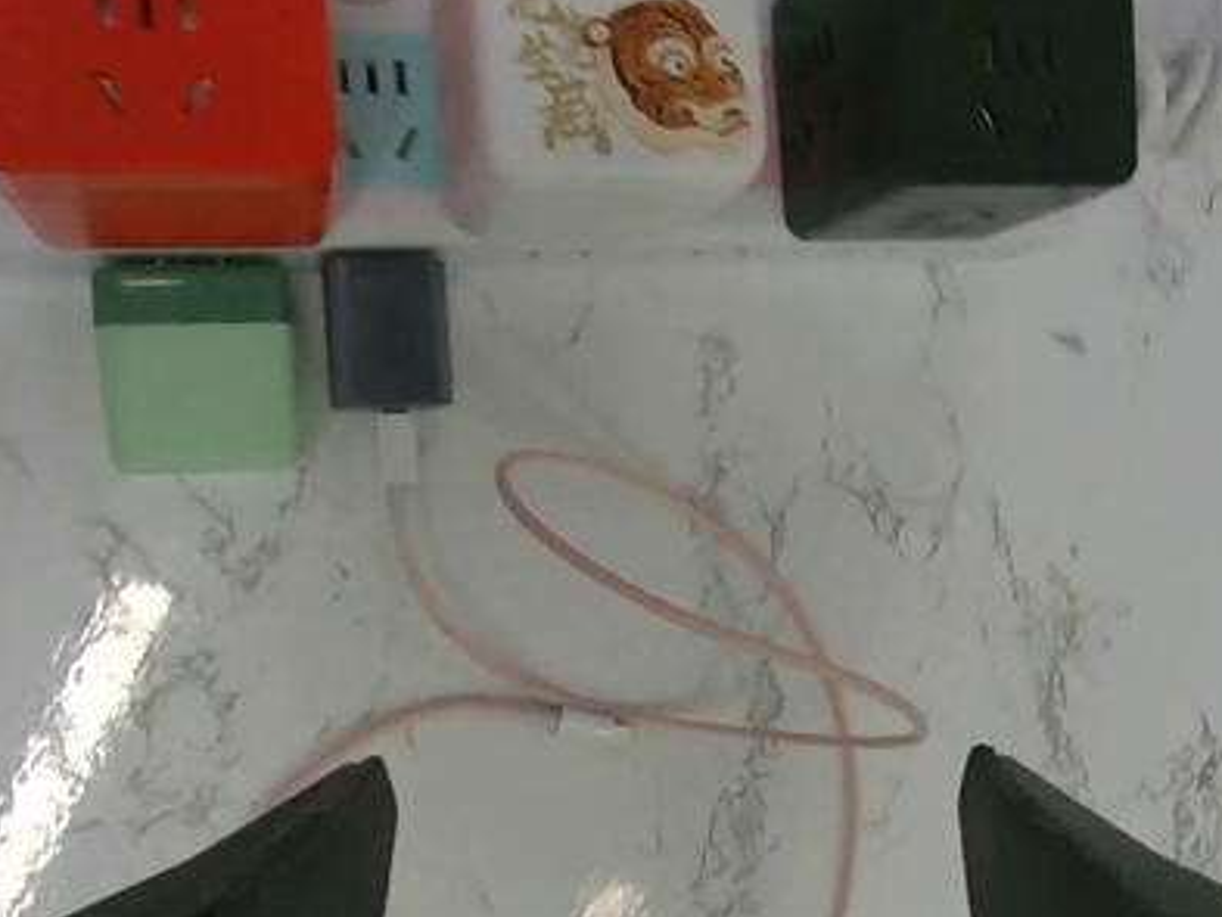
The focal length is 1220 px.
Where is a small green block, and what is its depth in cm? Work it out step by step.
Position in the image: (206, 359)
Endpoints: (100, 371), (301, 357)
Size in pixels = sqrt((301 - 100)**2 + (371 - 357)**2) = 201 px
Real size ~ 4.2 cm
Depth = focal length * real size / size in pixels = 1220 * 4.2 / 201 = 25.5 cm
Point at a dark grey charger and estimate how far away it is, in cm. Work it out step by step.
Position in the image: (384, 331)
Endpoints: (382, 250), (391, 412)
Size in pixels = sqrt((391 - 382)**2 + (412 - 250)**2) = 162 px
Real size ~ 3.6 cm
Depth = focal length * real size / size in pixels = 1220 * 3.6 / 162 = 27.1 cm
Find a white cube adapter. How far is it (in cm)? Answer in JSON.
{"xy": [611, 57], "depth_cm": 22.3}
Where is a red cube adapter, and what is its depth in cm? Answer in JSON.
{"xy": [129, 45], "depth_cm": 19.9}
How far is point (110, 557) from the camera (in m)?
0.285
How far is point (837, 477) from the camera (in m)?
0.342
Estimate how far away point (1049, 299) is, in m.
0.358
